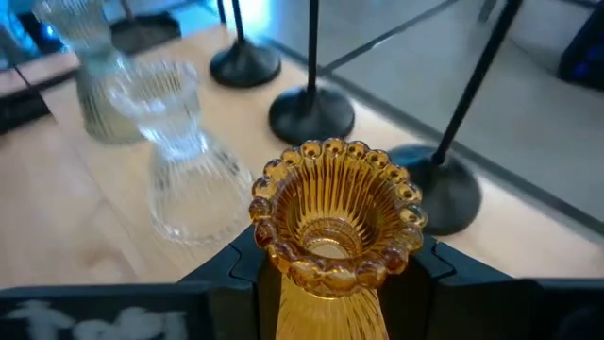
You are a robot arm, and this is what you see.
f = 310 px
distance camera to pixel 170,261 (m): 0.17
distance camera to pixel 549,28 (m): 2.30
distance camera to pixel 276,25 (m): 2.48
distance camera to pixel 229,133 (m): 0.24
